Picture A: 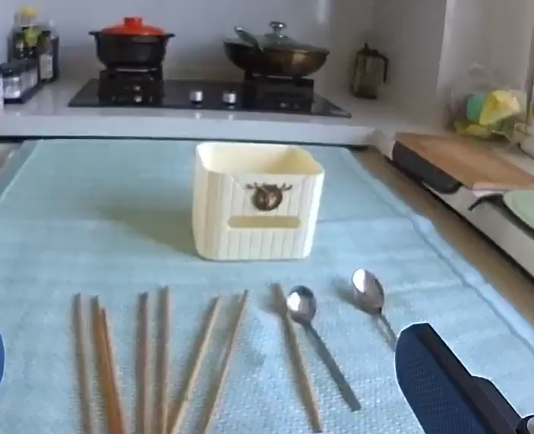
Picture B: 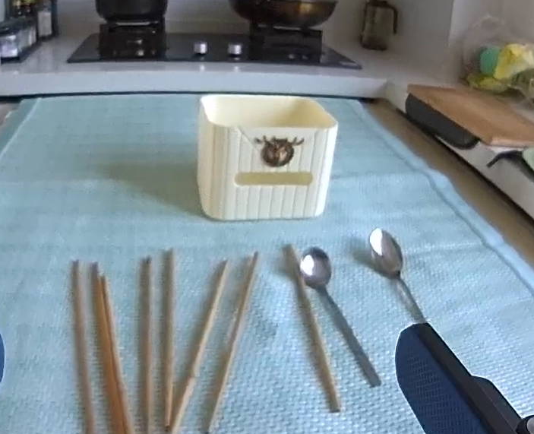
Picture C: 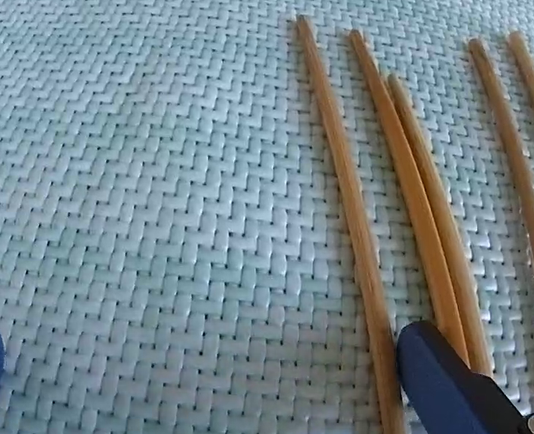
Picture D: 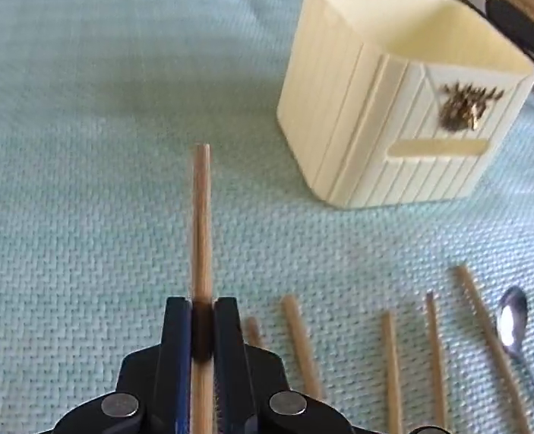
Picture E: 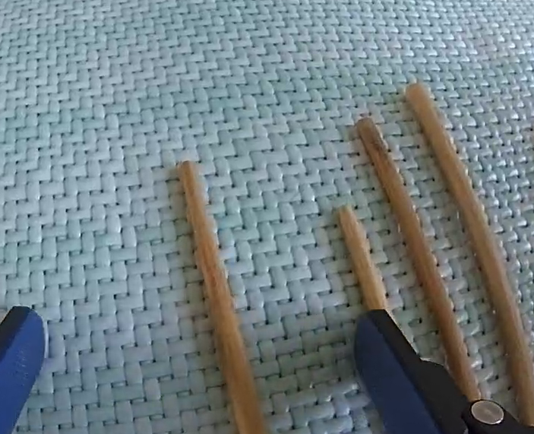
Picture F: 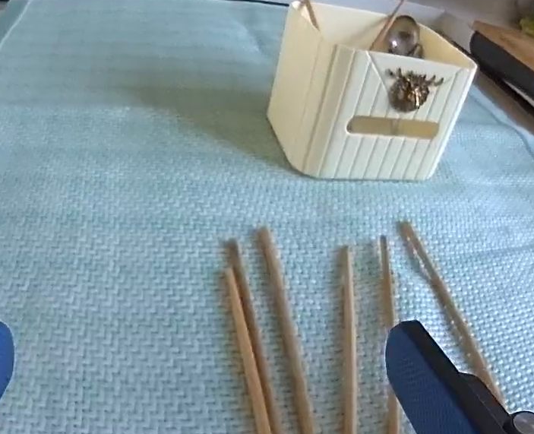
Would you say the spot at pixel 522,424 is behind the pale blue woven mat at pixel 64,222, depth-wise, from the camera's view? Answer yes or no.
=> no
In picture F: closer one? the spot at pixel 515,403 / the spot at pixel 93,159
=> spot at pixel 515,403
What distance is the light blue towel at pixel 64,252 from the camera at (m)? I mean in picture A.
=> 0.59
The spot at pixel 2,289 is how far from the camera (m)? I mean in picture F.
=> 0.26
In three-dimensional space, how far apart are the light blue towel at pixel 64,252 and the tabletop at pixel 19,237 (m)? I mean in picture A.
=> 0.09
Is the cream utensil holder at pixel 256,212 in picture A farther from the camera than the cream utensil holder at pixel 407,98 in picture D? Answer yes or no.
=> yes
